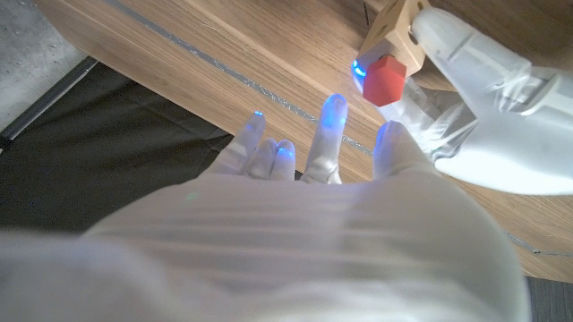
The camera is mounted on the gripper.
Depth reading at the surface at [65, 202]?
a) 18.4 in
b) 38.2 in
a
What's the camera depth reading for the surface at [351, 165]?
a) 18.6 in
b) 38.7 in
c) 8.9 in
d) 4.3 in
a
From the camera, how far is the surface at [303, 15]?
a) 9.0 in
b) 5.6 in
a
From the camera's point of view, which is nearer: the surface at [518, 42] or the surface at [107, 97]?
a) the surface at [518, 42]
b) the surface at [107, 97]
a
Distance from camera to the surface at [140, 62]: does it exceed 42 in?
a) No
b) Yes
a
